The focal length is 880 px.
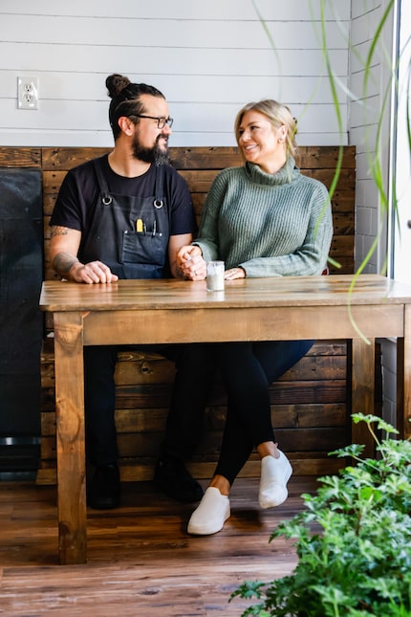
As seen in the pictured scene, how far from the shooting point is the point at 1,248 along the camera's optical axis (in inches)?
146

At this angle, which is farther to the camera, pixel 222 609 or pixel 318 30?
pixel 318 30

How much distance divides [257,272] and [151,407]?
2.07 ft

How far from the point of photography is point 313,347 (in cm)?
326

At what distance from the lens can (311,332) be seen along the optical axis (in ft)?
8.27

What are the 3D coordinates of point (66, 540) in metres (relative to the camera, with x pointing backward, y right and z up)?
(-2.49, -0.39, -0.65)

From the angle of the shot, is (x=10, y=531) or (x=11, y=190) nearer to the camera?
(x=10, y=531)

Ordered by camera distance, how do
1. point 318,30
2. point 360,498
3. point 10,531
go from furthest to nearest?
1. point 318,30
2. point 10,531
3. point 360,498

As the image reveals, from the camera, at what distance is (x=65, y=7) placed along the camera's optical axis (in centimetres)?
367

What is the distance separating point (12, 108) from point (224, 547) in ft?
6.79

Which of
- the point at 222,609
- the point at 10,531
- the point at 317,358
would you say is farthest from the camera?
the point at 317,358

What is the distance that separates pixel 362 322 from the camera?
8.34 ft

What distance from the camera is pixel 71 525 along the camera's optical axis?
2.49 meters

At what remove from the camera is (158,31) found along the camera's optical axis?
12.2ft

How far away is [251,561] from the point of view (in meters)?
2.51

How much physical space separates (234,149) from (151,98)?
579mm

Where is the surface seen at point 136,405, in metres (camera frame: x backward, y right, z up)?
(-3.19, -0.25, -0.35)

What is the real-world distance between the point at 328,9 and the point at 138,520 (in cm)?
224

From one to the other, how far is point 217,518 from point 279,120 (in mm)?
1443

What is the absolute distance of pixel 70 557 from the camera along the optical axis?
2498 mm

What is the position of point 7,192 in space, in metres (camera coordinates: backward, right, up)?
(-3.70, -0.83, 0.49)

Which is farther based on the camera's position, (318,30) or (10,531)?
(318,30)

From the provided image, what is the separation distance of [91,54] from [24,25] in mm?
295
